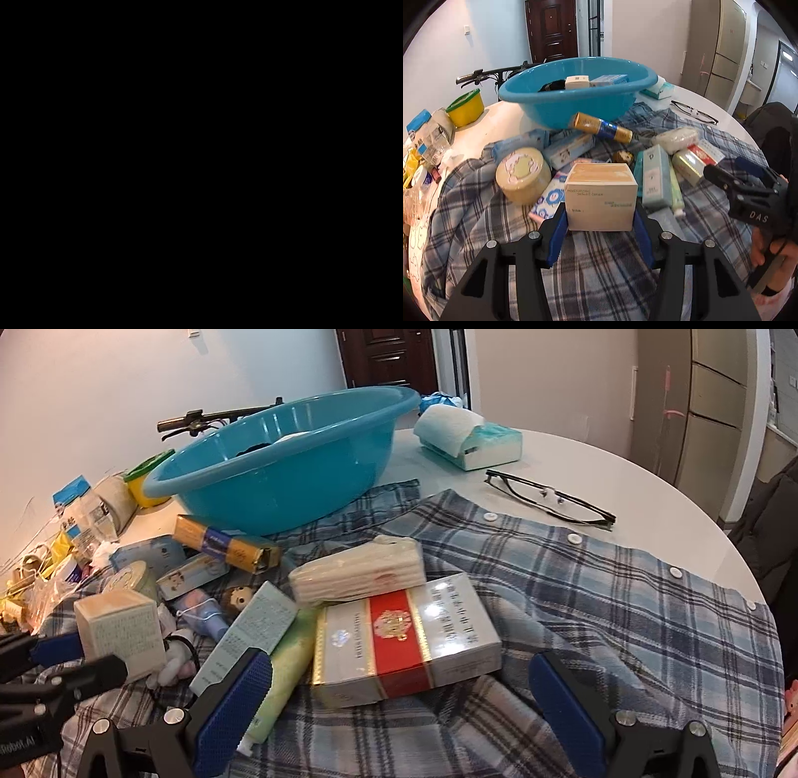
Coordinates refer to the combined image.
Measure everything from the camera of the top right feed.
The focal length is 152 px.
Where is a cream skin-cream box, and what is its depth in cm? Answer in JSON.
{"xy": [600, 194], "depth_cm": 10.1}
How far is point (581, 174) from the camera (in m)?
0.115
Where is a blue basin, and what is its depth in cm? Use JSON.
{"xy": [575, 91], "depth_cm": 17.1}
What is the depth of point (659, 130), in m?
0.269
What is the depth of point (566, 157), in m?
0.209
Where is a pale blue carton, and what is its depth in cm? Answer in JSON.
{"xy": [654, 175], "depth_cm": 17.2}
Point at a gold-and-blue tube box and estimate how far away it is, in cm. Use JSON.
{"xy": [603, 127], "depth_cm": 19.6}
